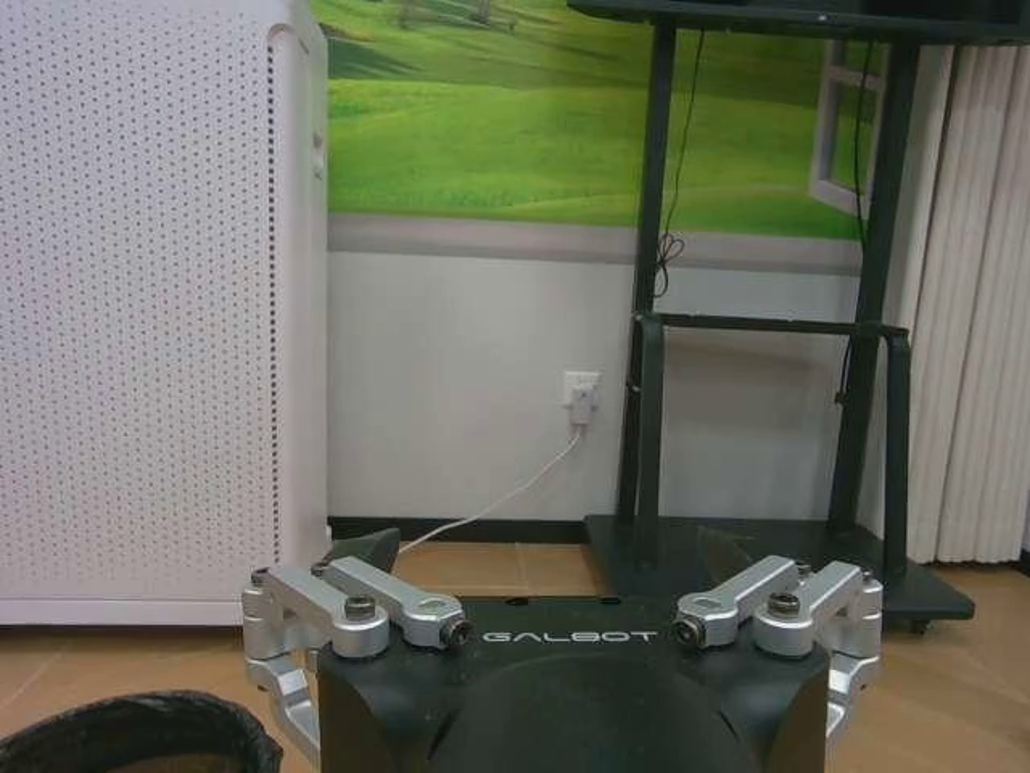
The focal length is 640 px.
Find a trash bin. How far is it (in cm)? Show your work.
Position in the image: (152, 731)
Endpoints: (20, 731), (264, 731)
Span in pixels = 264 - 20 = 244 px
Physical span: about 18.8 cm
Distance = focal length * physical span / span in pixels = 640 * 18.8 / 244 = 49.3 cm
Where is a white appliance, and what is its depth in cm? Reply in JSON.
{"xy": [163, 121], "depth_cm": 87.6}
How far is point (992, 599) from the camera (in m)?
1.355
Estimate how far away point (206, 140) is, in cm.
88.6
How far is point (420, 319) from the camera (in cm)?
143.6
